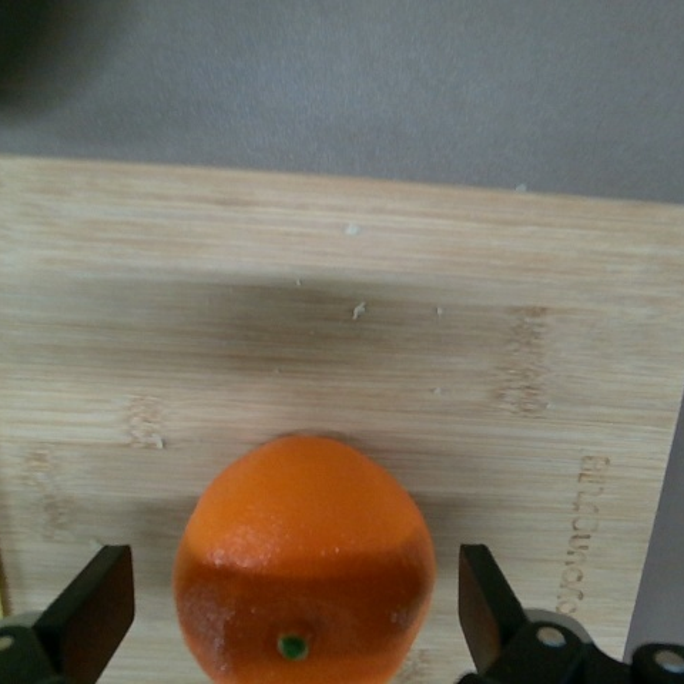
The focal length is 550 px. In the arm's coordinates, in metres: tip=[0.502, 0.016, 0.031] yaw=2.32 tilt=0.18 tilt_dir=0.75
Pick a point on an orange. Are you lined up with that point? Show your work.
Orange: pixel (304, 559)
Spot straight below the gripper: (297, 557)
Error right in the picture ≈ 0.004 m
Error up in the picture ≈ 0.017 m
Picture right, in the arm's axes = (cos(yaw), sin(yaw)) = (cos(2.32), sin(2.32)) = (-0.681, 0.732)
Picture up, in the arm's axes = (-sin(yaw), cos(yaw)) = (-0.732, -0.681)
Move = error right * picture right + error up * picture up = 0.004 * (-0.681, 0.732) + 0.017 * (-0.732, -0.681) = (-0.015, -0.009) m
New position = tip + move = (0.502, 0.016) + (-0.015, -0.009) = (0.487, 0.007) m
Length of the move = sqrt((-0.015)^2 + (-0.009)^2) = 0.017 m
Lined up (within 0.02 m)? 0.017 < 0.02, so yes
